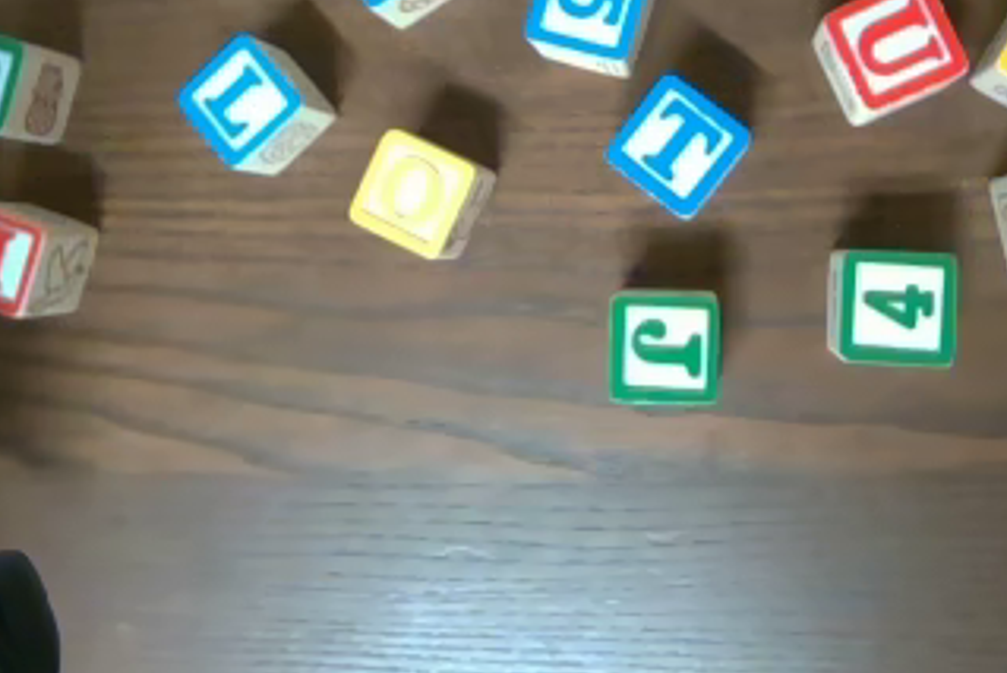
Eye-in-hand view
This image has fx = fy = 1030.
Determine whether the green-lettered block @ <661, 320> is wider than 10 mm. Yes.
depth from camera for the green-lettered block @ <661, 320> Around 286 mm.
